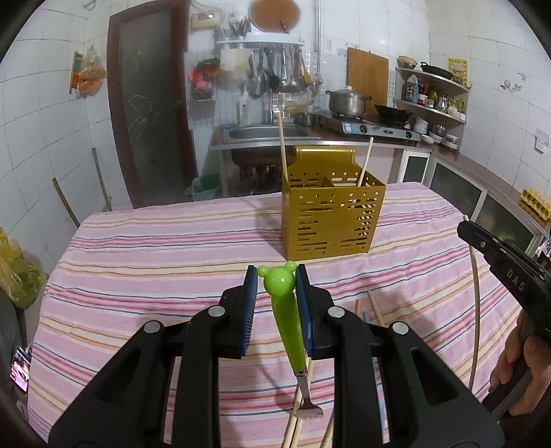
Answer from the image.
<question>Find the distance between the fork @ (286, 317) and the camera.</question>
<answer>11.2 cm.</answer>
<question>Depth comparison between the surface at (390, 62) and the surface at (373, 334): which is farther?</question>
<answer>The surface at (390, 62).</answer>
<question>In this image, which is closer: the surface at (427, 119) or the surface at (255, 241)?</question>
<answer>The surface at (255, 241).</answer>
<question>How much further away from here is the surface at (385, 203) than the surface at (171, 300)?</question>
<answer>21.8 cm.</answer>
